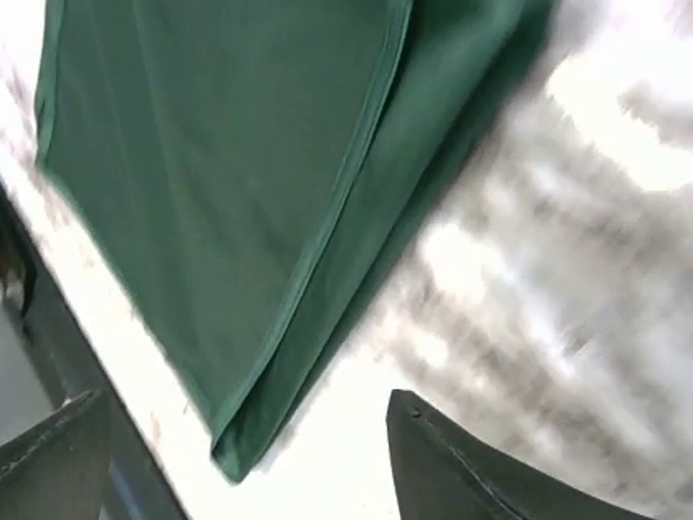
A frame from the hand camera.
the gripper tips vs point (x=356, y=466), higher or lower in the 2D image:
Higher.
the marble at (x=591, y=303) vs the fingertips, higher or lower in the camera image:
Higher.
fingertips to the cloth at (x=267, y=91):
12 centimeters.
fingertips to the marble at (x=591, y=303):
8 centimeters.
